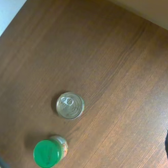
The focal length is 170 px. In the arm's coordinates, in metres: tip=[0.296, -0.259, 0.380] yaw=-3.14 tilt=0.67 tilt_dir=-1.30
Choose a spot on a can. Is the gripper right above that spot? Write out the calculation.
Can: at (70, 106)
Going straight down, the gripper lands at: (109, 116)
Error right in the picture ≈ -0.105 m
Error up in the picture ≈ 0.028 m
Picture right, in the arm's axes = (cos(yaw), sin(yaw)) = (cos(-3.14), sin(-3.14)) = (-1.000, -0.002)
Picture up, in the arm's axes = (-sin(yaw), cos(yaw)) = (0.002, -1.000)
Move = error right × picture right + error up × picture up = -0.105 × (-1.000, -0.002) + 0.028 × (0.002, -1.000) = (0.105, -0.028) m
Goal = tip + move = (0.296, -0.259) + (0.105, -0.028) = (0.401, -0.287) m
Distance to move = √(0.105² + (-0.028)²) = 0.109 m
Lined up (within 0.02 m)? 0.109 ≥ 0.02, so no
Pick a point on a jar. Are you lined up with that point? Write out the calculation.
Jar: at (49, 151)
Going straight down, the gripper lands at: (109, 116)
Error right in the picture ≈ -0.142 m
Error up in the picture ≈ -0.082 m
Picture right, in the arm's axes = (cos(yaw), sin(yaw)) = (cos(-3.14), sin(-3.14)) = (-1.000, -0.002)
Picture up, in the arm's axes = (-sin(yaw), cos(yaw)) = (0.002, -1.000)
Move = error right × picture right + error up × picture up = -0.142 × (-1.000, -0.002) + (-0.082) × (0.002, -1.000) = (0.142, 0.082) m
Goal = tip + move = (0.296, -0.259) + (0.142, 0.082) = (0.438, -0.177) m
Distance to move = √(0.142² + 0.082²) = 0.164 m
Lined up (within 0.02 m)? 0.164 ≥ 0.02, so no
